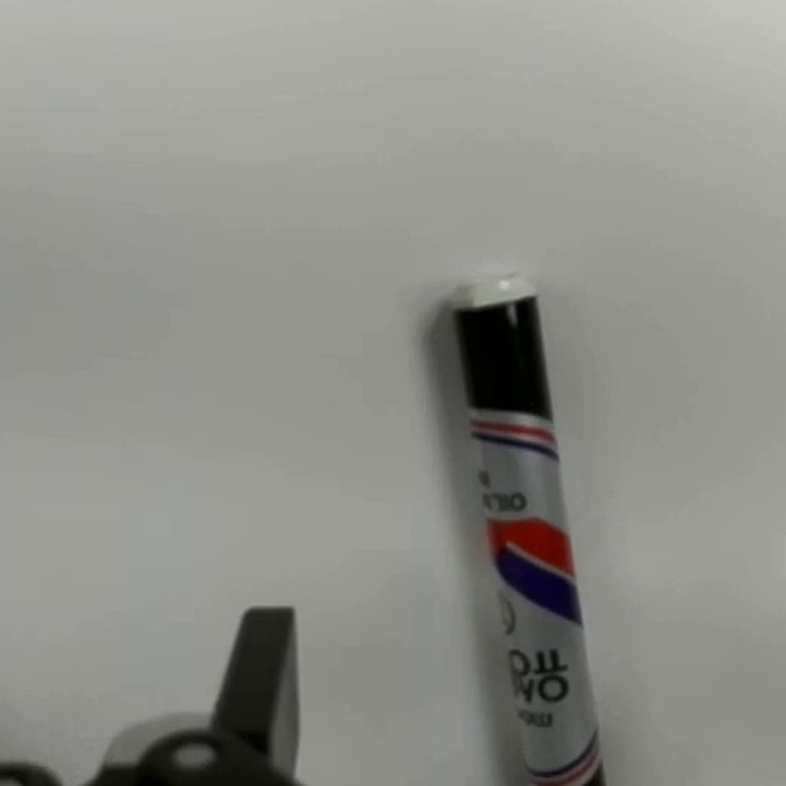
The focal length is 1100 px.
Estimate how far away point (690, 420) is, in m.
0.214
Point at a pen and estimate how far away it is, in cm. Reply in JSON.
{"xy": [529, 574], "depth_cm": 21.0}
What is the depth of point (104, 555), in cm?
23.1
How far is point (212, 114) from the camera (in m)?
0.206
